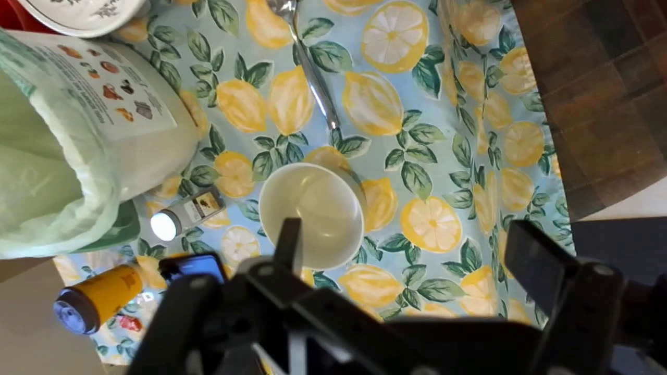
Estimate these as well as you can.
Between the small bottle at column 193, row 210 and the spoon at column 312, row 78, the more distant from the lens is the small bottle.
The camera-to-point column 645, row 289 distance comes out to 11 centimetres.
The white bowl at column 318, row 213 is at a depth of 53 centimetres.
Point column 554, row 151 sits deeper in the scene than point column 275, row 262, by 55 centimetres.
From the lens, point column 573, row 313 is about 9 centimetres away.
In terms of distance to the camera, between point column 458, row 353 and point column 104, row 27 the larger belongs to point column 104, row 27.
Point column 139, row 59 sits 55 centimetres from the camera.
